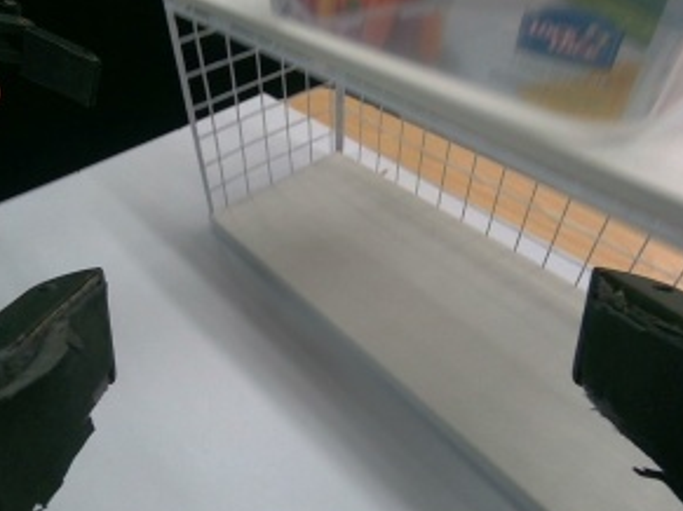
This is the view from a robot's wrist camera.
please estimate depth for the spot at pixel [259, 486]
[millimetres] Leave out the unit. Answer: 288
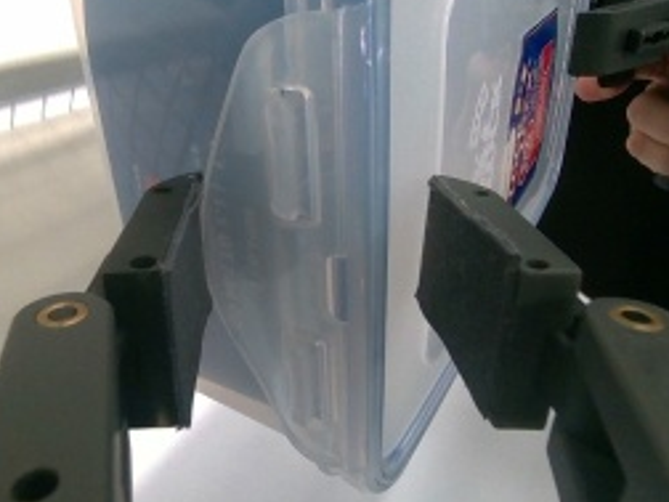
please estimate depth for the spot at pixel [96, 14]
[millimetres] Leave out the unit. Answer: 130
